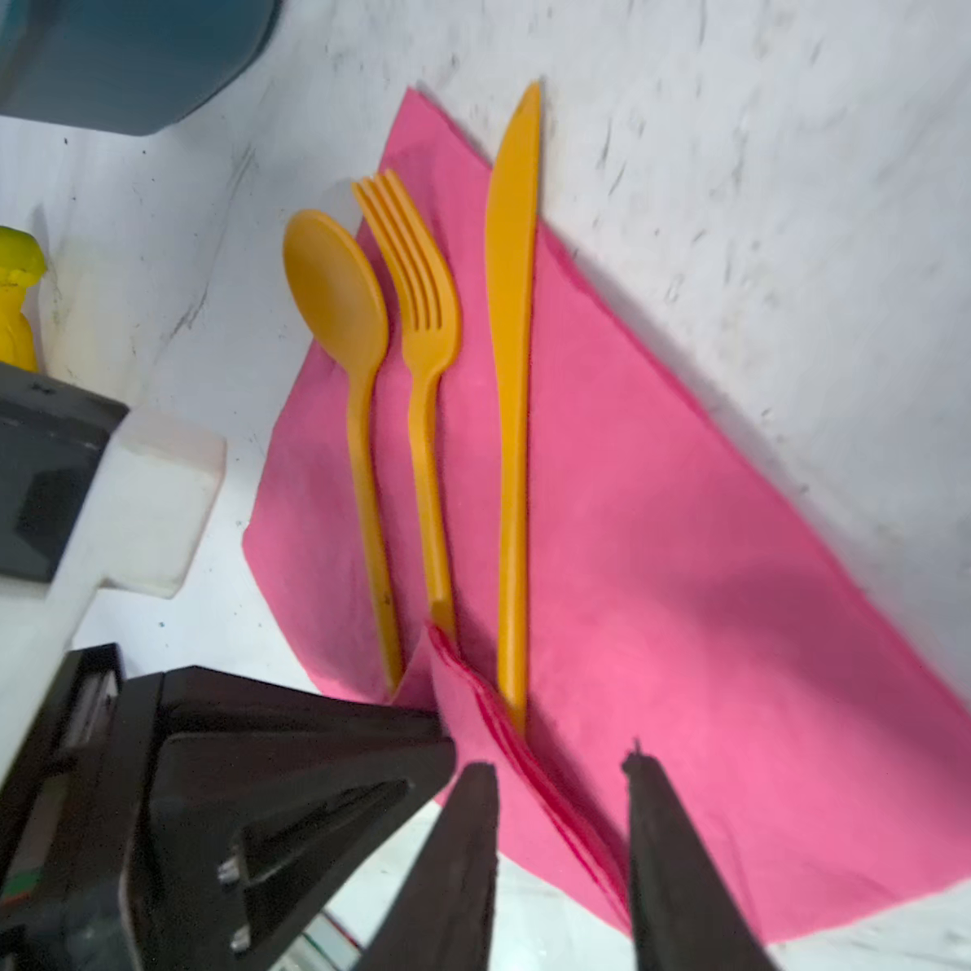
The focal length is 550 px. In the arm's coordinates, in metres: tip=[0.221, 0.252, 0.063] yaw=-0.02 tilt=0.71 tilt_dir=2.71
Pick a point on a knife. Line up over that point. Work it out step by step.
Knife: at (513, 181)
Going straight down, the gripper lands at: (666, 670)
Gap right in the image ≈ -0.041 m
Gap up in the image ≈ 0.104 m
Image right, in the arm's axes = (cos(yaw), sin(yaw)) = (cos(-0.02), sin(-0.02)) = (1.000, -0.020)
Image up, in the arm's axes = (-sin(yaw), cos(yaw)) = (0.020, 1.000)
Move = gap right · image right + gap up · image up = -0.041 · (1.000, -0.020) + 0.104 · (0.020, 1.000) = (-0.039, 0.105) m
Target = tip + move = (0.221, 0.252) + (-0.039, 0.105) = (0.182, 0.357) m
Distance to move = √((-0.039)² + 0.105²) = 0.112 m
Lined up before the move (within 0.02 m)? 0.112 ≥ 0.02, so no
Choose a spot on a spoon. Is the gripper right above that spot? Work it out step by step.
Spoon: at (334, 287)
Going straight down, the gripper lands at: (666, 670)
Gap right in the image ≈ -0.105 m
Gap up in the image ≈ 0.086 m
Image right, in the arm's axes = (cos(yaw), sin(yaw)) = (cos(-0.02), sin(-0.02)) = (1.000, -0.020)
Image up, in the arm's axes = (-sin(yaw), cos(yaw)) = (0.020, 1.000)
Move = gap right · image right + gap up · image up = -0.105 · (1.000, -0.020) + 0.086 · (0.020, 1.000) = (-0.103, 0.088) m
Target = tip + move = (0.221, 0.252) + (-0.103, 0.088) = (0.118, 0.340) m
Distance to move = √((-0.103)² + 0.088²) = 0.135 m
Lined up (within 0.02 m)? 0.135 ≥ 0.02, so no
